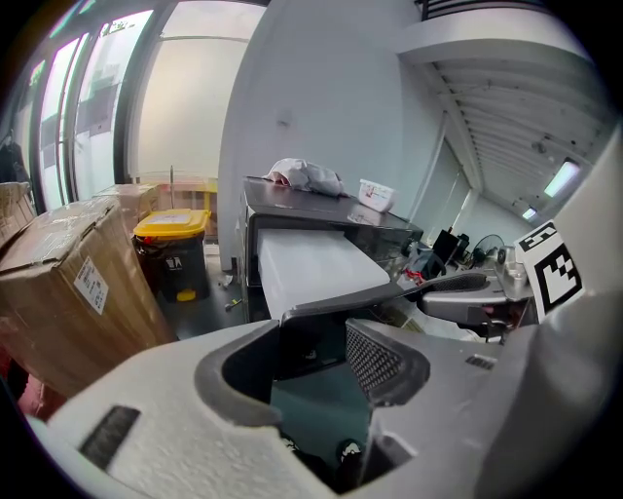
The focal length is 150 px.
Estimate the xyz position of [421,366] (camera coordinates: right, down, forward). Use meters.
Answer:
(0.050, 0.054, 0.045)

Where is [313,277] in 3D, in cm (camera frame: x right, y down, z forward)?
(0.3, 3.3, 16.0)

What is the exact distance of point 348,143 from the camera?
40.57 inches

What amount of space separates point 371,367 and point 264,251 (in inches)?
6.80

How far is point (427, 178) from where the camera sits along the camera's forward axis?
1.61 meters

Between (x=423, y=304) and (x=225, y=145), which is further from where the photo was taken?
(x=225, y=145)

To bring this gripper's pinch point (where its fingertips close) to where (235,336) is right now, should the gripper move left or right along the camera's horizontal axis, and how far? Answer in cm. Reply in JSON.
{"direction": "left", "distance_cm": 5.4}

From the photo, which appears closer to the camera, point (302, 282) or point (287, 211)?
point (302, 282)

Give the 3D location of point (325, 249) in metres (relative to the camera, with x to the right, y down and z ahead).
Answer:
(0.021, 0.004, 0.214)

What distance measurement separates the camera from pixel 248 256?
225 mm

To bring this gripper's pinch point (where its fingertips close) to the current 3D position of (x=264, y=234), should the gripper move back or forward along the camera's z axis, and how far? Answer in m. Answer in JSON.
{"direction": "forward", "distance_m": 0.096}

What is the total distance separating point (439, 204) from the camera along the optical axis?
2.42 m

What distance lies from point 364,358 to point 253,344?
0.07 metres

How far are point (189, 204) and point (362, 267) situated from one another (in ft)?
5.43

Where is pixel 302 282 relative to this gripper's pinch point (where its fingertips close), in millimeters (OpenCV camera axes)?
(-17, -17, 42)

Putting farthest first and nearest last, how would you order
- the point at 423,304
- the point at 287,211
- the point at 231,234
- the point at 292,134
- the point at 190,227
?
the point at 231,234
the point at 292,134
the point at 190,227
the point at 287,211
the point at 423,304

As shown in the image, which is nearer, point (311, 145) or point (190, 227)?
point (190, 227)

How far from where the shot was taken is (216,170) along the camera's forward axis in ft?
3.19

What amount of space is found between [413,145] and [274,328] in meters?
2.07

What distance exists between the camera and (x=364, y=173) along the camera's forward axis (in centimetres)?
123.9

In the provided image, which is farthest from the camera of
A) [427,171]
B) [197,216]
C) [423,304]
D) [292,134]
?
[427,171]

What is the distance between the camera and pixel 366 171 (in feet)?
4.03

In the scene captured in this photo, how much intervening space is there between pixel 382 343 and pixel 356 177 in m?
1.40

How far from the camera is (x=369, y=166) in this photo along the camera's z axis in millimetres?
1215

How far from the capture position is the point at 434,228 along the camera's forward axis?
2.85m

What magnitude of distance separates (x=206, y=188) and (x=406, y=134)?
210.3 centimetres

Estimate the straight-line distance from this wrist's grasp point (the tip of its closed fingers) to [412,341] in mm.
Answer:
67
